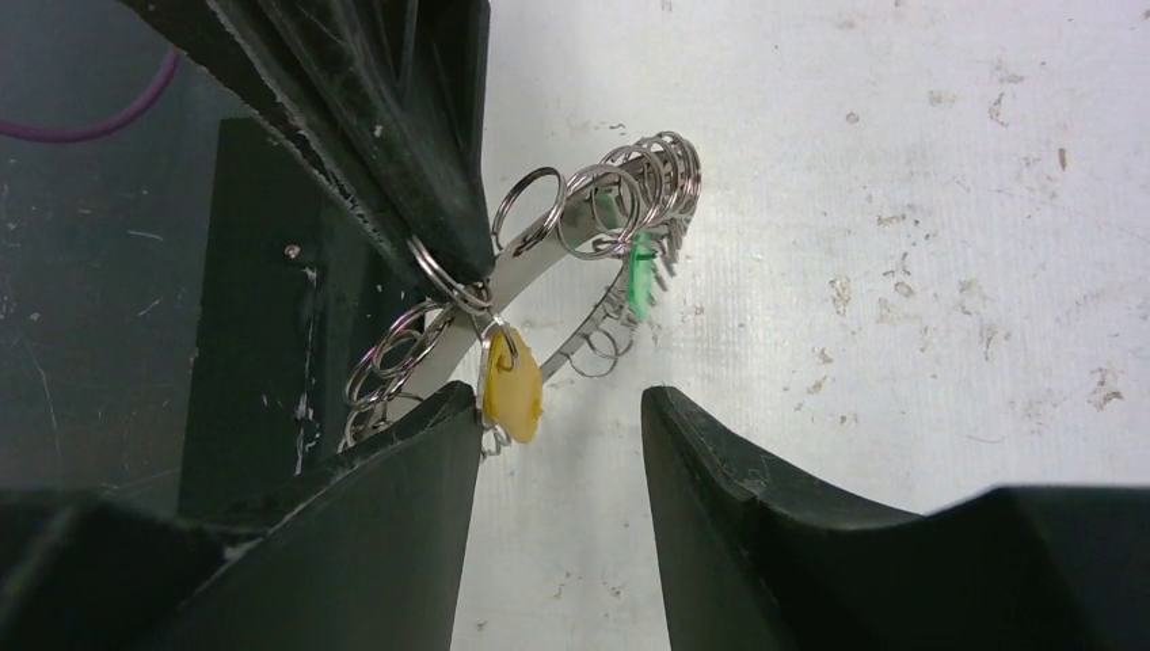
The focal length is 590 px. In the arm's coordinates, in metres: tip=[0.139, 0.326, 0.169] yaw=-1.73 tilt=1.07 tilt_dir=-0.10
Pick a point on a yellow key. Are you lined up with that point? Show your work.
Yellow key: pixel (513, 385)
Going straight down, the gripper lands at: (598, 420)
Offset right in the picture ≈ -0.015 m
Offset up in the picture ≈ 0.005 m
Picture right, in the arm's axes = (cos(yaw), sin(yaw)) = (cos(-1.73), sin(-1.73)) = (-0.159, -0.987)
Picture up, in the arm's axes = (-sin(yaw), cos(yaw)) = (0.987, -0.159)
Move = offset right · picture right + offset up · picture up = -0.015 · (-0.159, -0.987) + 0.005 · (0.987, -0.159) = (0.007, 0.014) m
Target = tip + move = (0.139, 0.326) + (0.007, 0.014) = (0.146, 0.340) m
Length of the move = √(0.007² + 0.014²) = 0.016 m
Lined up (within 0.02 m)? 0.016 < 0.02, so yes
